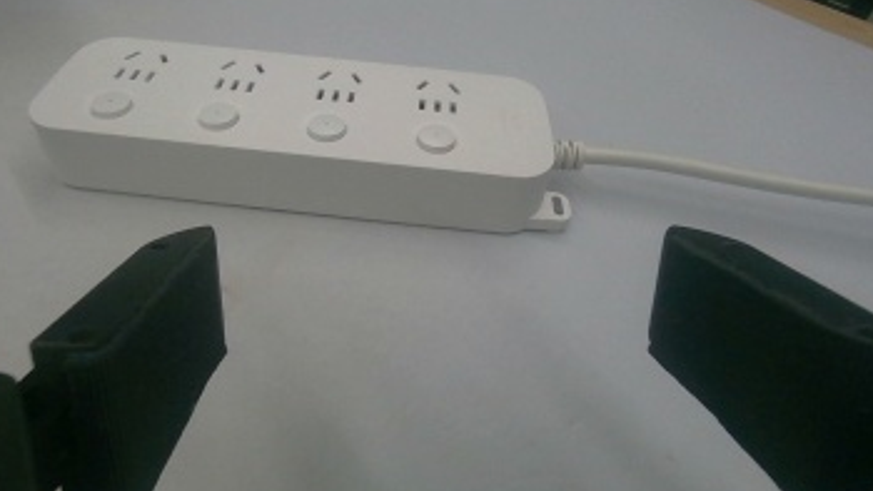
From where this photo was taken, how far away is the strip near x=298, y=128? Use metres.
~0.207 m

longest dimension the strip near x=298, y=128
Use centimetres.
~19.9 cm

